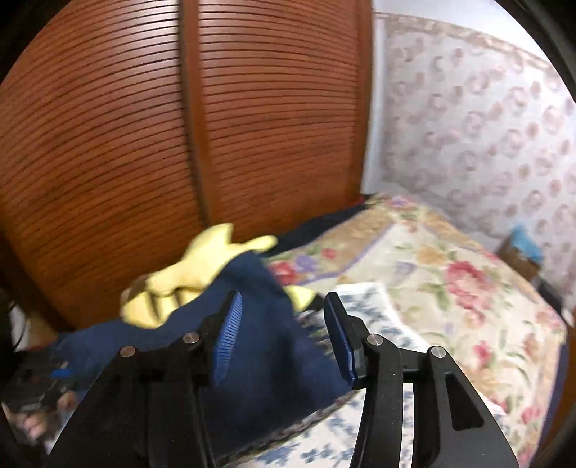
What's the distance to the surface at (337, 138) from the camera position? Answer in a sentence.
From where the picture was taken, the surface at (337, 138) is about 81.3 cm away.
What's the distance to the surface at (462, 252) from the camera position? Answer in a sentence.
From where the picture was taken, the surface at (462, 252) is about 76.0 cm away.
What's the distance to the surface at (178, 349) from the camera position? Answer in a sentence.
From where the picture was taken, the surface at (178, 349) is about 7.0 cm away.
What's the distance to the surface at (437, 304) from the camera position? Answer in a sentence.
From where the picture was taken, the surface at (437, 304) is about 58.0 cm away.
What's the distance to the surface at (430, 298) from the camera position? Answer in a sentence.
From where the picture was taken, the surface at (430, 298) is about 60.1 cm away.
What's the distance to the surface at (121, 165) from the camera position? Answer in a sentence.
From where the picture was taken, the surface at (121, 165) is about 44.7 cm away.
